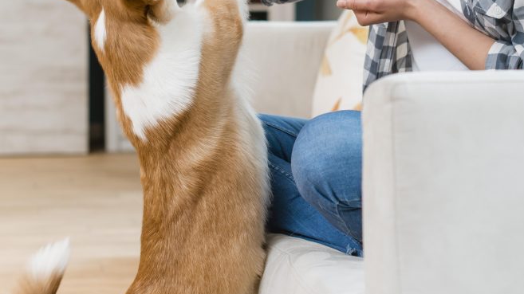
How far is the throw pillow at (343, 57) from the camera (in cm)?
223.4
